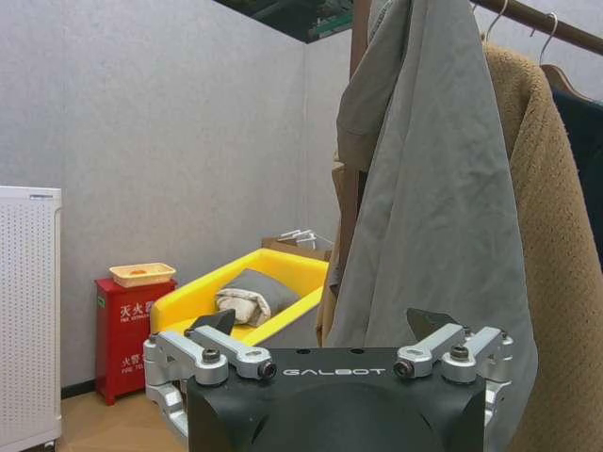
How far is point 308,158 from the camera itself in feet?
8.74

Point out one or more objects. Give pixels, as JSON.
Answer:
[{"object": "grey jacket", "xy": [433, 188]}]

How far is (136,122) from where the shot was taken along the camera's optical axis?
1.93 meters

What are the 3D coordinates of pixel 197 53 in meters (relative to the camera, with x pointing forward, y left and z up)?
(2.100, 0.611, 1.018)

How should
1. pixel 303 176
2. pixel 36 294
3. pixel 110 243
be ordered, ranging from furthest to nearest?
pixel 303 176, pixel 110 243, pixel 36 294

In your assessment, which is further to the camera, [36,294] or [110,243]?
[110,243]

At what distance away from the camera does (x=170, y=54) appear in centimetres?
199.8

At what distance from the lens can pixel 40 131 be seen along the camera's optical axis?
1.65 meters

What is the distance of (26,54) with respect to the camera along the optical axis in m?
1.59

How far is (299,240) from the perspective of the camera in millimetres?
2539

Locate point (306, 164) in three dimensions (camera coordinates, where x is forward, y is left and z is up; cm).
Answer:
(267.3, -1.7, 48.3)

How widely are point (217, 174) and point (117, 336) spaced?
1067mm

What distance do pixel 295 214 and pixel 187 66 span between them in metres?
1.20

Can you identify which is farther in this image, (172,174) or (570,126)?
(172,174)

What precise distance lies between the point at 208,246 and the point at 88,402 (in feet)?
3.35

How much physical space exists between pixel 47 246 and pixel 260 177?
54.39 inches

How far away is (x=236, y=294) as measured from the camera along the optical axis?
6.012 ft

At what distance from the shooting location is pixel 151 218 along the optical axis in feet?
6.72
